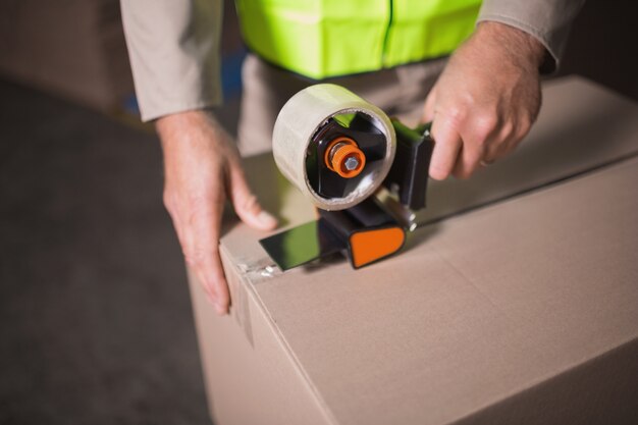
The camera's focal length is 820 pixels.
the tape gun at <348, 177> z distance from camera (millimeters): 727
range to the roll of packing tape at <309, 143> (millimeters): 693
